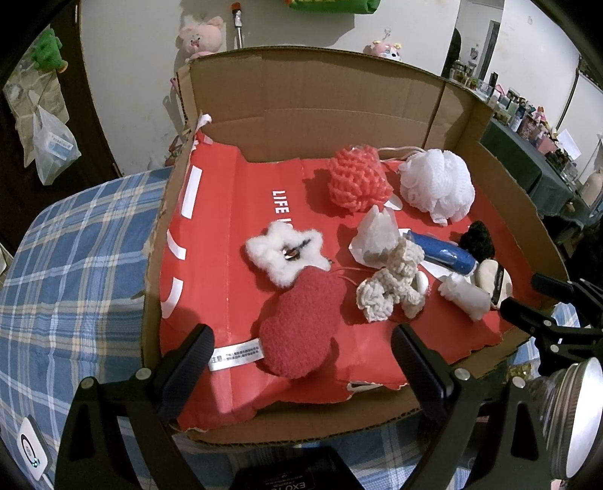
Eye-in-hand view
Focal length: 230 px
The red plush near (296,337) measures 4 centimetres across.
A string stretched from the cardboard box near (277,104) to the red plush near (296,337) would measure 21 centimetres.
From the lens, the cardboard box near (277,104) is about 19 centimetres away.
